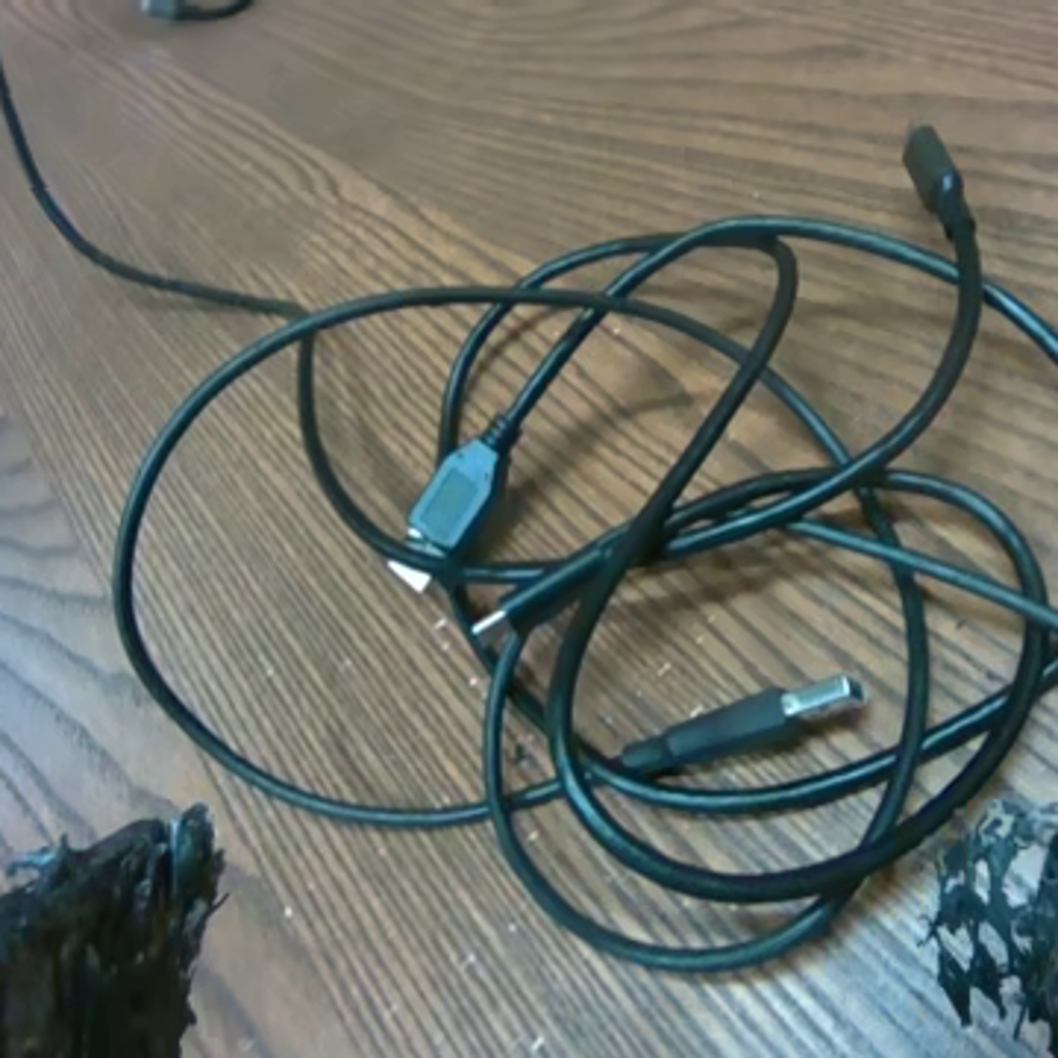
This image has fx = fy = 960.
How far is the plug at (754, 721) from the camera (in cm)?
19.4
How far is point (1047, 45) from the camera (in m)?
0.265
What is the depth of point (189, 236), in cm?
39.0
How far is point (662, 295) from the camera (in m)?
0.270
